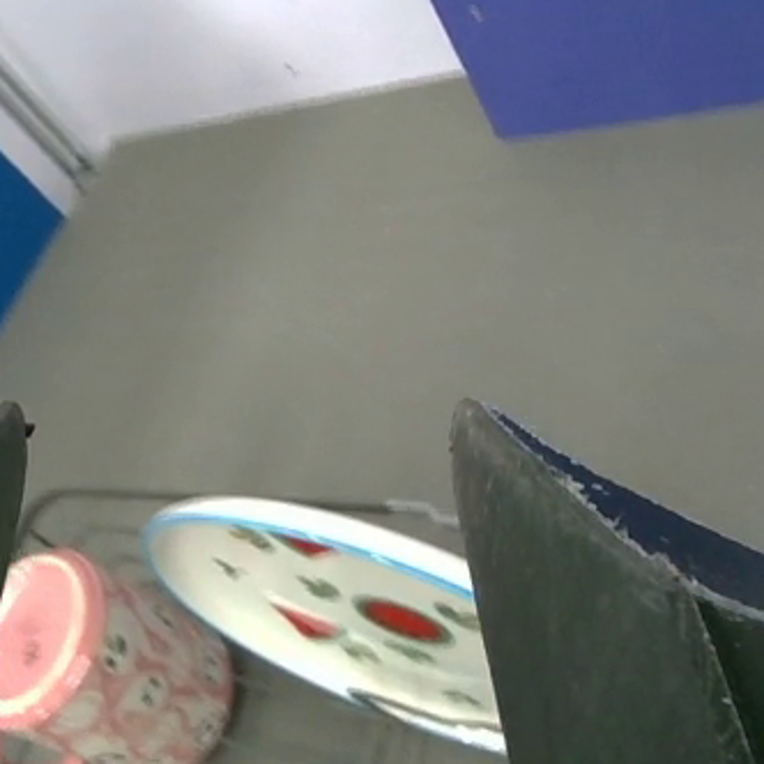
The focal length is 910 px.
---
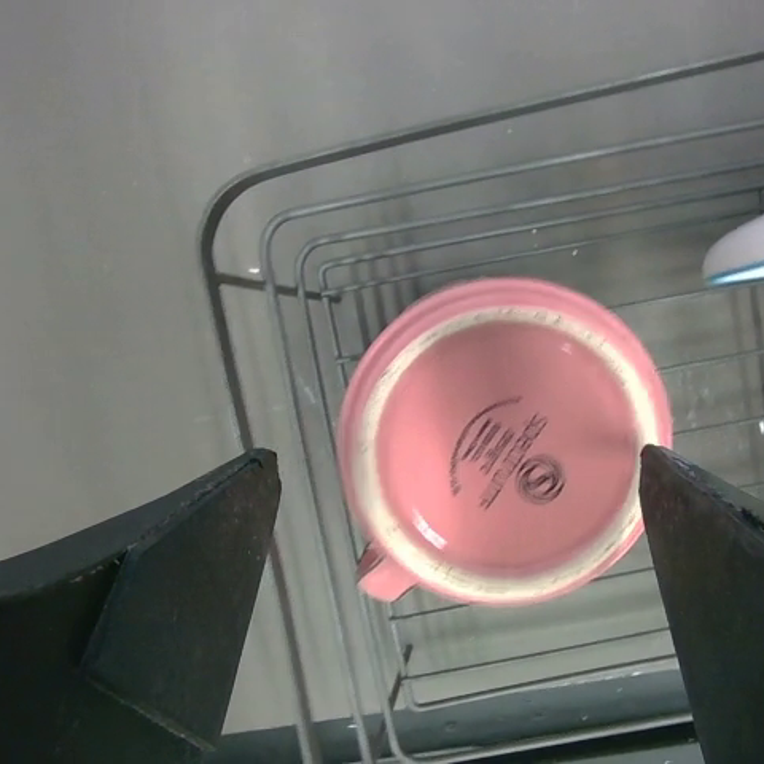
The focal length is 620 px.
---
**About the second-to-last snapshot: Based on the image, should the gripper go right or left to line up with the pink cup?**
left

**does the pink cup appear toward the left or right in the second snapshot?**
right

